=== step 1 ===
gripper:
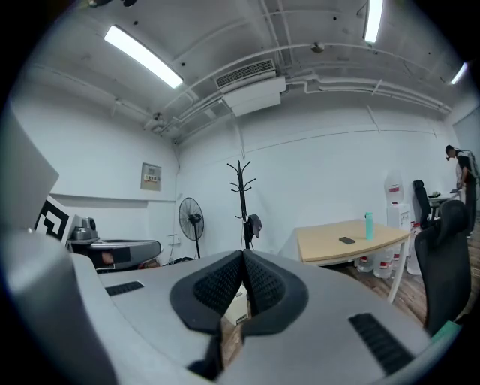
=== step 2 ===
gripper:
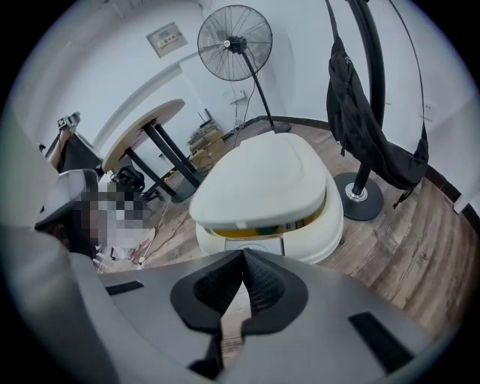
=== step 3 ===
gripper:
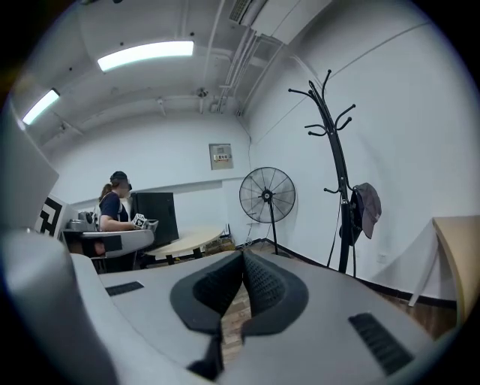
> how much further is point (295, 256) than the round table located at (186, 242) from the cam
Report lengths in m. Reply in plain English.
0.71 meters, approximately.
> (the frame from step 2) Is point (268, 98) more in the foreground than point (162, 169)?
yes
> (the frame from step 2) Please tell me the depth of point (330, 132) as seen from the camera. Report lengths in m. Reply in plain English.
0.90 meters from the camera.
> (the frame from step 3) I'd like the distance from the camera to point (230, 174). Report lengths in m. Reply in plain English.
That's 2.65 meters.
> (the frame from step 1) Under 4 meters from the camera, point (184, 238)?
yes
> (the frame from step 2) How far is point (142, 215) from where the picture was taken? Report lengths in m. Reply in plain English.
About 1.46 meters.
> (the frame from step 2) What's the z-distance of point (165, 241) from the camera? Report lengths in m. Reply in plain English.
Roughly 0.90 meters from the viewpoint.
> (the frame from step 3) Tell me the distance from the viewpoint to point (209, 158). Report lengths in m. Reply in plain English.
I'd estimate 2.53 meters.
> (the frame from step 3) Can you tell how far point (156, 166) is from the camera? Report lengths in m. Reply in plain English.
Its depth is about 2.14 meters.
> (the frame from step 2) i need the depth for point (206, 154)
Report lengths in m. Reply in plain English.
Close to 1.83 meters.
